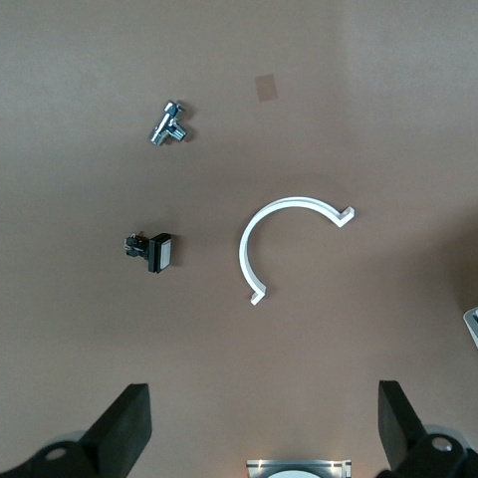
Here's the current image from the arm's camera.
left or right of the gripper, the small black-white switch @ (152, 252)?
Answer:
left
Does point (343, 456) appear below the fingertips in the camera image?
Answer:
yes
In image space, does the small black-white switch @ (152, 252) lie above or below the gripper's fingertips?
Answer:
above
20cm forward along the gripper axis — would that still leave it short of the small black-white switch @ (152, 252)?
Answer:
yes
